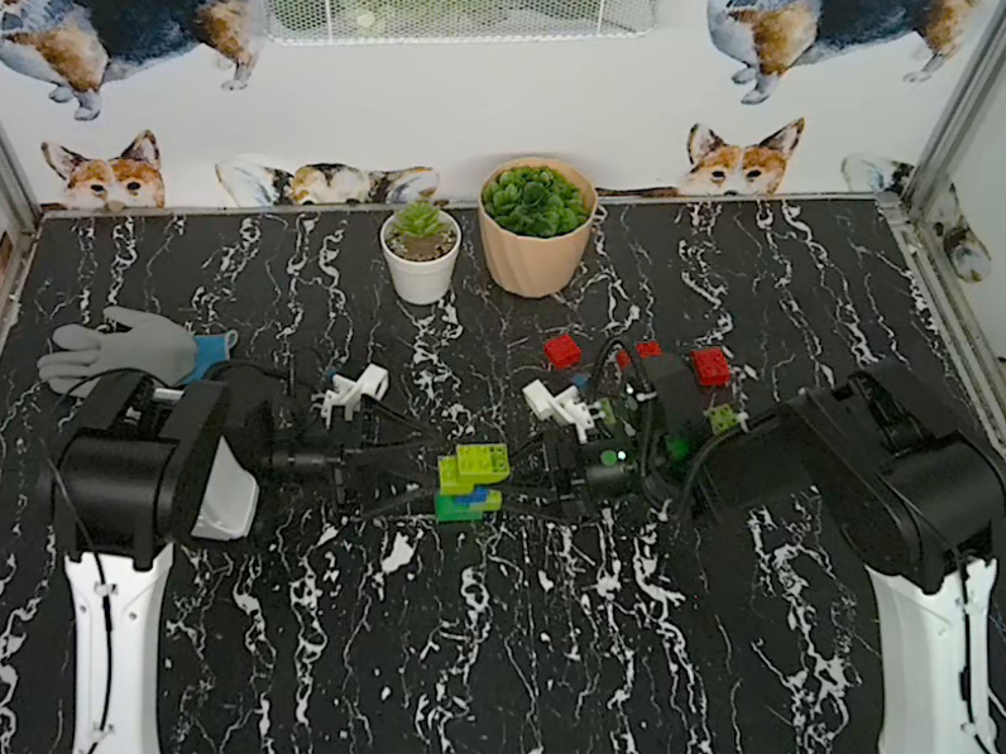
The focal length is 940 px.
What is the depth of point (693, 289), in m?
1.159
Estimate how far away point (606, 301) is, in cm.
114.9
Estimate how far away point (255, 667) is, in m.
0.866
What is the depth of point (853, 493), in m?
0.579
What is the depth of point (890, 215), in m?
1.261
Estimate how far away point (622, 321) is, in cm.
113.0
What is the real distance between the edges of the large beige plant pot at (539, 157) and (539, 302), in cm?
17.3
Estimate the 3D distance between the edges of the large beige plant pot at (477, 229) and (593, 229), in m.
0.131
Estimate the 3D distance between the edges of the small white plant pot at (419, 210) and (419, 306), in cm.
12.4
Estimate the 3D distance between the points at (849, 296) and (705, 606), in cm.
45.9
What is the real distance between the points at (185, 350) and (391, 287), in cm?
25.4
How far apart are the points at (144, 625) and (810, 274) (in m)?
0.889
